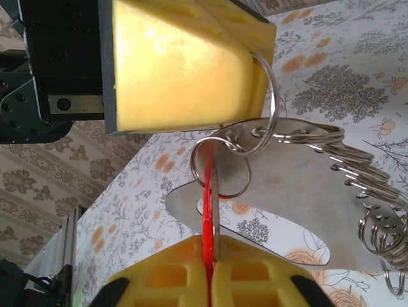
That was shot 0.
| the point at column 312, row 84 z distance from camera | 353 mm. |
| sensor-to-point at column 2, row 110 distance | 170 mm. |
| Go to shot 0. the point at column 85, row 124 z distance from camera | 637 mm. |
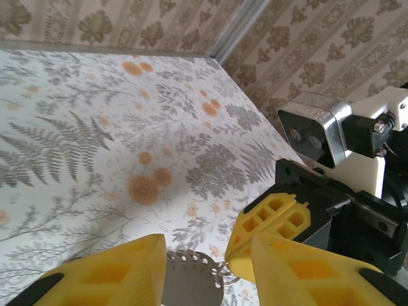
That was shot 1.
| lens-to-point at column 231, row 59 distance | 797 mm. |
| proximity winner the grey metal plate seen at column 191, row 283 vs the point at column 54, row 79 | The grey metal plate seen at column 191, row 283. |
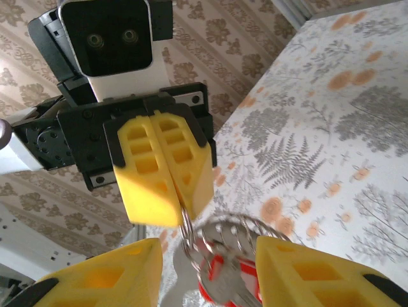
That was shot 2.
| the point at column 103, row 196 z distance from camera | 769 mm. |
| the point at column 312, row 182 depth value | 336 mm. |
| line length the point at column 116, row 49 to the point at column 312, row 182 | 294 mm. |
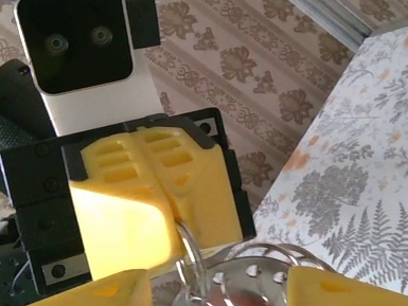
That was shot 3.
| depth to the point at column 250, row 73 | 759 mm. |
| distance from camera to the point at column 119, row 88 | 184 mm. |
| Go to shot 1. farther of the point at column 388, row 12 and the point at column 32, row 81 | The point at column 388, row 12. |
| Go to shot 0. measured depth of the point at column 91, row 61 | 109 mm. |
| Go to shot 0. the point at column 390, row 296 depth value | 168 mm. |
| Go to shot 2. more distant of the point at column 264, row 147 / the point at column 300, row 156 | The point at column 264, row 147. |
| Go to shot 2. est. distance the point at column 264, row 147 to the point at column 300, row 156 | 98 mm. |
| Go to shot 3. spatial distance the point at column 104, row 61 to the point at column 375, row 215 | 356 mm. |
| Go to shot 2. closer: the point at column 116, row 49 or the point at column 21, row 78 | The point at column 116, row 49. |
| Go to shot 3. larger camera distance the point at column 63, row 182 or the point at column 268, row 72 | The point at column 268, row 72. |
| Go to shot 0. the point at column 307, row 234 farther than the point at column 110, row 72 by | 160 mm. |
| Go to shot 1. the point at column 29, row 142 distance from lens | 285 mm. |
